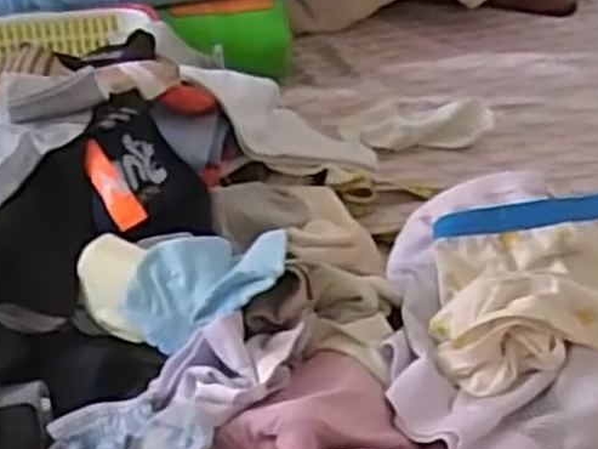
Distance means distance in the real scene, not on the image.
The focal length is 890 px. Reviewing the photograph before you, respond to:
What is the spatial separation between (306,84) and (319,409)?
2.234ft

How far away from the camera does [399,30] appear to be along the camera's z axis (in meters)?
1.278

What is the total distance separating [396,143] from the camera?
98.4cm

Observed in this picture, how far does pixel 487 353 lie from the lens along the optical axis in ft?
1.851

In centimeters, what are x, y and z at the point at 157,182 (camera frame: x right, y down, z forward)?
(-11.4, -3.2, 69.8)

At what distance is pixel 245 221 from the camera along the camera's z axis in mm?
745

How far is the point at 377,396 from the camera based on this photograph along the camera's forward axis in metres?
0.552

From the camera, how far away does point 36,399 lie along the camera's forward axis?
604mm

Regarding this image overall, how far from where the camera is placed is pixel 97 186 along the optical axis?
2.226ft

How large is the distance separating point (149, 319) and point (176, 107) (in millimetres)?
238

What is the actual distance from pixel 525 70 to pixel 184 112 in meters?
0.516

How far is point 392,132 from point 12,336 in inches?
19.49

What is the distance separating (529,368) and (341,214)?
10.07 inches

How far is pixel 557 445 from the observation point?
53.1 centimetres

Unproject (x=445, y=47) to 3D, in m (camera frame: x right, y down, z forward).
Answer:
(0.192, -0.233, 1.234)

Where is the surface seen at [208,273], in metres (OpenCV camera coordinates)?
(-0.066, 0.036, 0.623)

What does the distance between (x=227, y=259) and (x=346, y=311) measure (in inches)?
3.71

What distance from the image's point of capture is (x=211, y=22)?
106.3 cm
